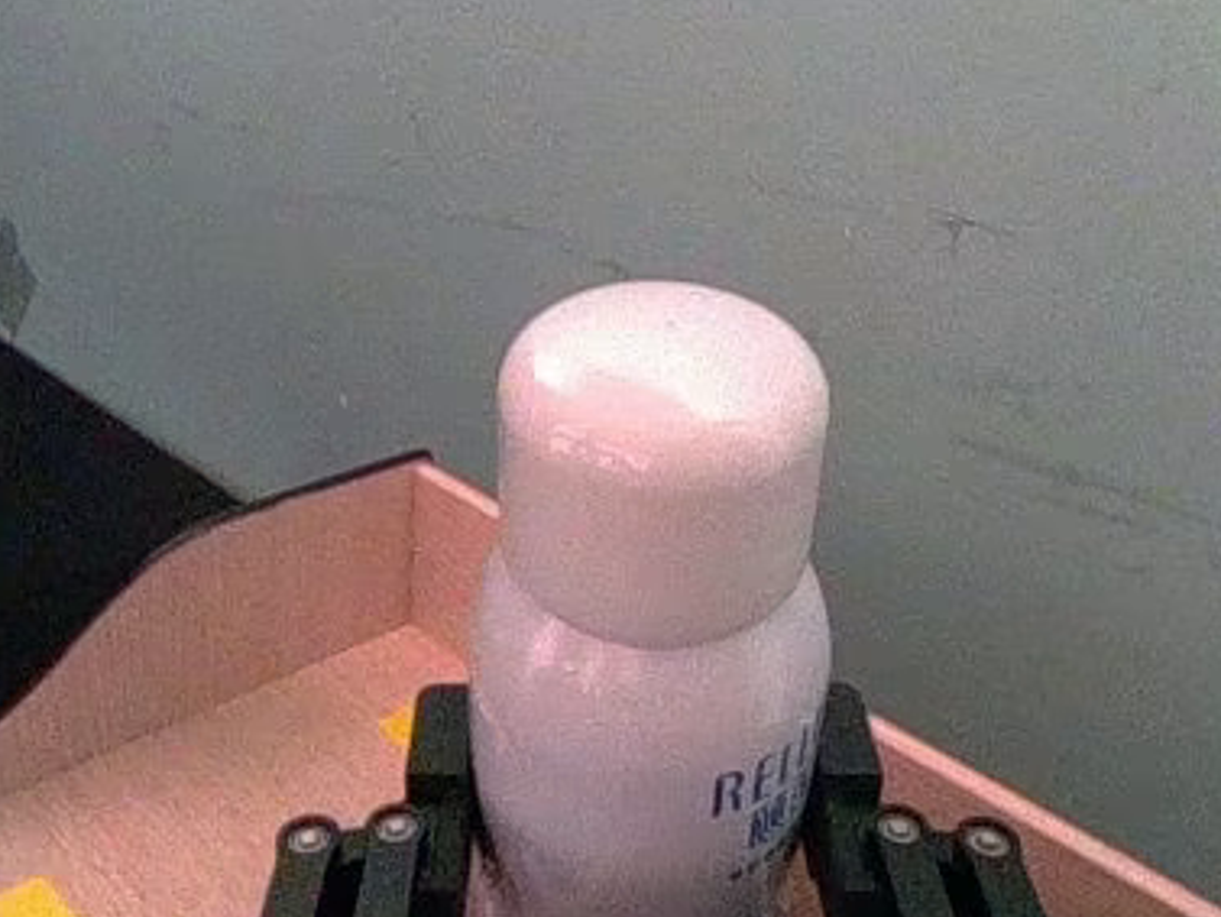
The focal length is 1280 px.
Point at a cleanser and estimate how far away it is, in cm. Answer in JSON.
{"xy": [649, 626], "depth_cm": 12.3}
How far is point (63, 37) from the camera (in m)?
0.670
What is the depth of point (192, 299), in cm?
63.6
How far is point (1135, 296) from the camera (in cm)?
31.1
